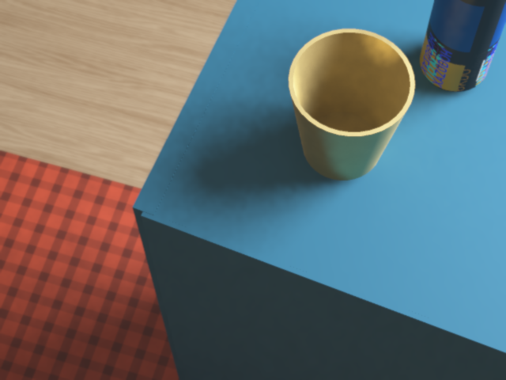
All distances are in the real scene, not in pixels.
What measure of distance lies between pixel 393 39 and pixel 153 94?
200.1 centimetres

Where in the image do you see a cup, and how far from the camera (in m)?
(349,100), 0.757 m

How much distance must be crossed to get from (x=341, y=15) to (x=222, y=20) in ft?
6.851

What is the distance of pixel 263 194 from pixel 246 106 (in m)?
0.076

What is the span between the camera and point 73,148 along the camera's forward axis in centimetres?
269.1

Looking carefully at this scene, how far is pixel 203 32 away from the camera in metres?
2.850

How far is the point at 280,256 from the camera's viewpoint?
723 mm

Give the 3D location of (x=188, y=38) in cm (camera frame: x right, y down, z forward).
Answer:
(-18.1, -42.4, 284.2)

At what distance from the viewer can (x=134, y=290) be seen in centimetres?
155.2

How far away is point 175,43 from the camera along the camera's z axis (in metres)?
2.835

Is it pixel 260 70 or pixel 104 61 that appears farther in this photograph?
pixel 104 61

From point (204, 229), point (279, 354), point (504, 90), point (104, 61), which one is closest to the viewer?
point (204, 229)

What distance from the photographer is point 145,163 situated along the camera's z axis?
2670mm

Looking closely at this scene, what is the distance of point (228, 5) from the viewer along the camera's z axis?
2.890 m

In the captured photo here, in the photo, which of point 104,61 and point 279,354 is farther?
point 104,61

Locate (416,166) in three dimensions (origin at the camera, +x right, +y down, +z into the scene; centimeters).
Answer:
(12.1, -1.7, 75.3)

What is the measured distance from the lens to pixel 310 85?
0.726 m

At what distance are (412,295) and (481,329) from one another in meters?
0.052
